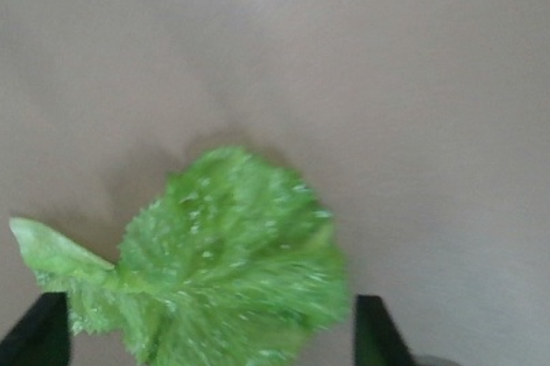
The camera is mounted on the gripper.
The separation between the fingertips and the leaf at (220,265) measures 3.8 inches.
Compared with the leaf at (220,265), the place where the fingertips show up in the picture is lower.
